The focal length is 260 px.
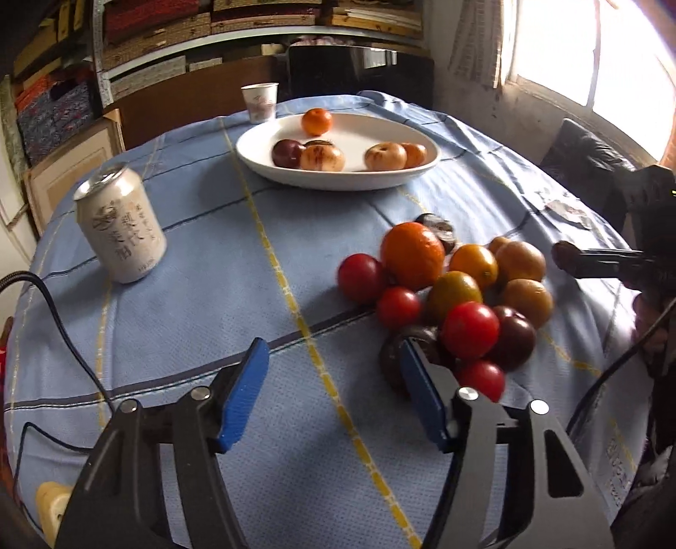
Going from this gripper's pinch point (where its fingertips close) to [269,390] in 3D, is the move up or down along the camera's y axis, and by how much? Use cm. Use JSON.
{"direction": "down", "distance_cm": 2.7}

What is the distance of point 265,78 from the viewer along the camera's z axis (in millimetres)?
971

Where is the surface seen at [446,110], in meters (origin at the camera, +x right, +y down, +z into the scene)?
(0.752, -1.130, 1.358)

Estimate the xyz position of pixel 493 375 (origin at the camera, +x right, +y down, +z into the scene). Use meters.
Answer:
(0.079, 0.048, 0.106)

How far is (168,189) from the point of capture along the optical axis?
0.276 meters

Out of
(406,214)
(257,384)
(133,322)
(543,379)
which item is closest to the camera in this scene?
(257,384)

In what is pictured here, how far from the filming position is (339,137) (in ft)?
1.203

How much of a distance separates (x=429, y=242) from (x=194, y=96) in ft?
4.307

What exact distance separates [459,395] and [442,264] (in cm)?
10.5

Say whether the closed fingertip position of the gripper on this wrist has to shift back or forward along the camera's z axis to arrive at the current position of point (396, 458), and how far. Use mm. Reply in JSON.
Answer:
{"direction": "back", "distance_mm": 26}

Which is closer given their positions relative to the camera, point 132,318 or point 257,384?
point 257,384

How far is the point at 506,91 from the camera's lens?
0.956 m

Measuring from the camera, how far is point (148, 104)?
0.765 meters

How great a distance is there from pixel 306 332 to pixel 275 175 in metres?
0.154

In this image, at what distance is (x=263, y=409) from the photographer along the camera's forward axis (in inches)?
4.86

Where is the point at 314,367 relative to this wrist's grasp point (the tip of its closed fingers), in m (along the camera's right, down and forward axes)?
(-0.011, 0.016, 0.011)

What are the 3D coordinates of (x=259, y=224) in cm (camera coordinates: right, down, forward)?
(-6.7, -4.8, 22.2)

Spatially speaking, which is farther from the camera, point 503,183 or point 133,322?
point 503,183

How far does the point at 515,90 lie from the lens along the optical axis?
2.966ft

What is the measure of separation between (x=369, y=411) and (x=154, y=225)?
21.0cm

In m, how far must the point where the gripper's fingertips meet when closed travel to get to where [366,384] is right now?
0.031

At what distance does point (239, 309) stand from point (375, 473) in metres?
0.130

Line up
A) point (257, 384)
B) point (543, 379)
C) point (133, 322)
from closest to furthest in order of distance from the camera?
point (257, 384) < point (543, 379) < point (133, 322)

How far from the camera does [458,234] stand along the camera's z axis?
0.226 meters

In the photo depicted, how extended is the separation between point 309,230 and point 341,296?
7.3 centimetres

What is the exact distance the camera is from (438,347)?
123 millimetres

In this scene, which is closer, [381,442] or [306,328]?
[381,442]
